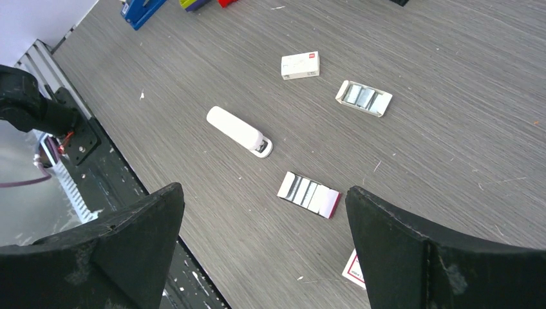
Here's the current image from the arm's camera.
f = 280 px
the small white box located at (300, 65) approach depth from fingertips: 0.28 m
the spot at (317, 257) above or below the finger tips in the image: Below
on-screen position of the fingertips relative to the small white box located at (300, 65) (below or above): Below
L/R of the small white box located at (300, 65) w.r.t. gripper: Right
